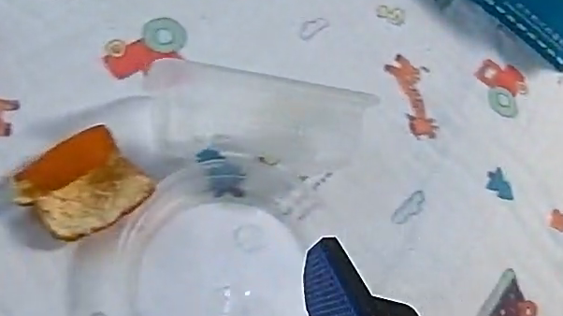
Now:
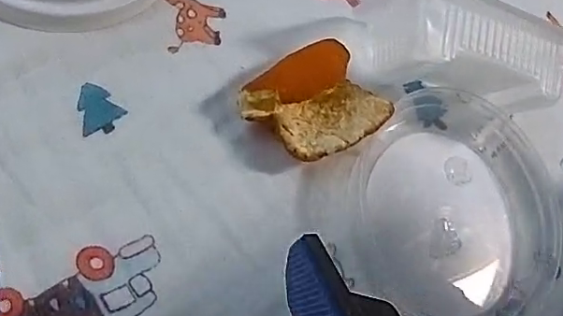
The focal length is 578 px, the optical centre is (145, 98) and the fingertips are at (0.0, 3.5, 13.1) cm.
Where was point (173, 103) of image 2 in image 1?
out of view
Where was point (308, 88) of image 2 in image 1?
[60, 178]
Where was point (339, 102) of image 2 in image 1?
[111, 182]
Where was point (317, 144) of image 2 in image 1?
[76, 225]
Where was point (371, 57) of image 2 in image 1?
[151, 136]
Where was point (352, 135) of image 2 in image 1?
[110, 215]
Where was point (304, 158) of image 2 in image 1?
[66, 238]
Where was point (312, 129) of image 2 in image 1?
[80, 210]
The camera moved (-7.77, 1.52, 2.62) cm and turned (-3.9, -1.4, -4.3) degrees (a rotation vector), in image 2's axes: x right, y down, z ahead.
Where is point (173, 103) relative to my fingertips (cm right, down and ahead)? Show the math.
Same point in image 1: out of view, so can't triangulate
Estimated depth ≈ 19.4 cm
Right of the camera = (x − centre x) × depth / focal length = (173 − 145) × 19.4 / 578 = 0.9 cm
Down from the camera = (y − centre y) × depth / focal length = (103 − 98) × 19.4 / 578 = 0.2 cm
From the fingertips = (right, down, depth) − fingertips = (0.9, 0.2, 19.4) − (0.0, 3.5, 13.1) = (0.9, -3.3, 6.3) cm
Between the fingers? no
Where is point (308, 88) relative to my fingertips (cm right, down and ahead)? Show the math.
Same point in image 1: (60, 178)
Lens distortion: small
Without the rotation = (60, 178) rotated by (3.9, 1.4, 4.3) degrees = (71, 132)
Parallax in x = 71 − 308 = -237 px
Pixels from centre = 71 − 145 = -74 px
Depth = (focal length × move right − pixels from centre × move ahead) / parallax = (578 × (-7.77) − (-74) × 2.62) / (-237) = (-4491.06 − (-193.88)) / (-237) = -4297.18 / (-237) = 18.1 cm
Right of the camera ≈ 5.3 cm
Down from the camera ≈ -0.3 cm
From the fingertips = (right, down, depth) − fingertips = (5.3, -0.3, 18.1) − (0.0, 3.5, 13.1) = (5.3, -3.8, 5.0) cm
Between the fingers? no
